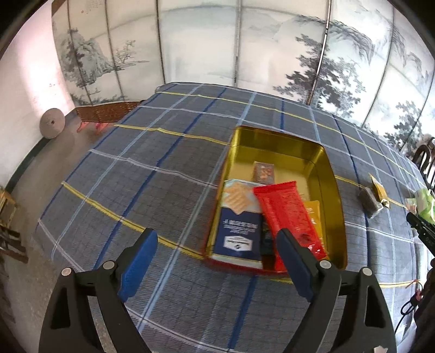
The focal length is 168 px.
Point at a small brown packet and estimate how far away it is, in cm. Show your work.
Pixel: (262, 171)
Edge pixels: (252, 173), (274, 174)
Size in the image = √((274 − 252)² + (174 − 173)²) = 22 px
Physical size ≈ 3.5 cm
Distance = focal length × physical size ÷ size in the image = 168 × 3.5 ÷ 22 = 26.7 cm
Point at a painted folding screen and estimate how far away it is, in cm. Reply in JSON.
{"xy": [206, 45], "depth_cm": 76.4}
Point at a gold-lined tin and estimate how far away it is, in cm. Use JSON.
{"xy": [277, 141], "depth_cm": 29.7}
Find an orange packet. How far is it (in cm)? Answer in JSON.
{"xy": [312, 208], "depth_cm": 19.3}
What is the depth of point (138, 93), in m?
1.126
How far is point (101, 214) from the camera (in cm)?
22.6
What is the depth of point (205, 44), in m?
0.757
